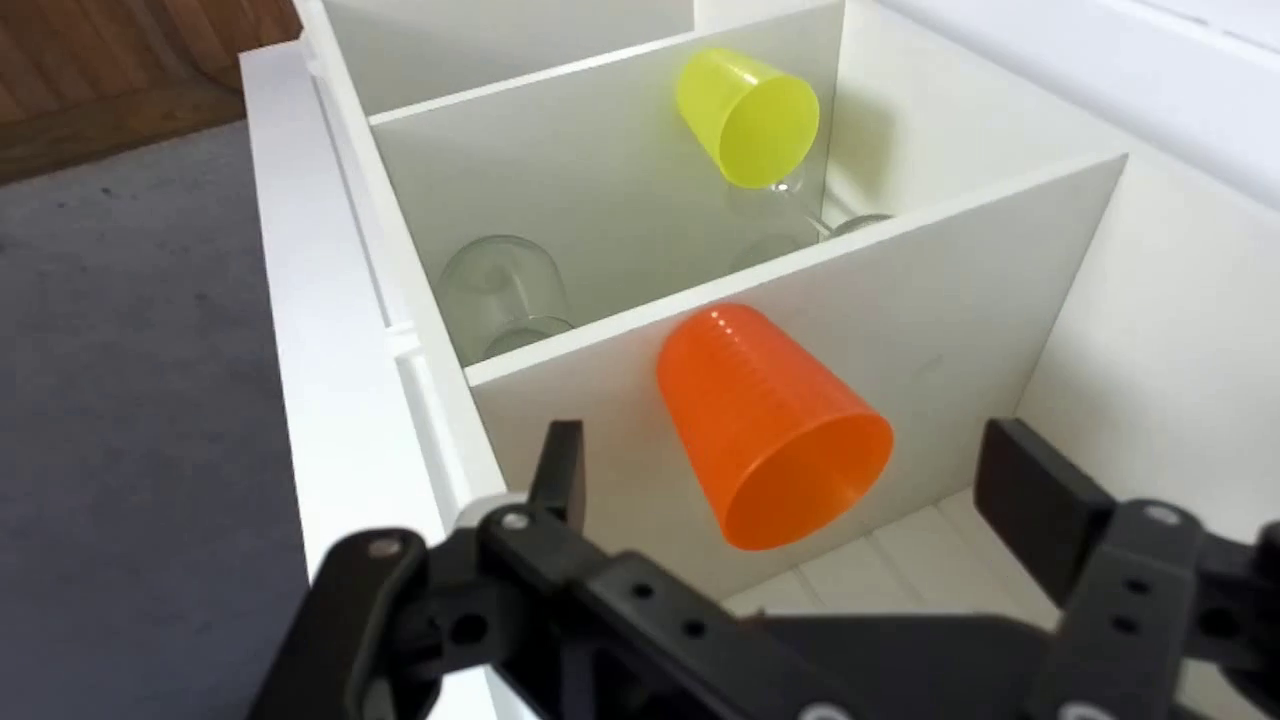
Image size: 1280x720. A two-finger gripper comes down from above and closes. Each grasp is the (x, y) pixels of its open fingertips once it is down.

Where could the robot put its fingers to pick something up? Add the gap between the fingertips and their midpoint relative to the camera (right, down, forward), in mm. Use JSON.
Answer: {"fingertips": [[683, 492], [857, 367]], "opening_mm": 90, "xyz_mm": [52, 28, 308]}

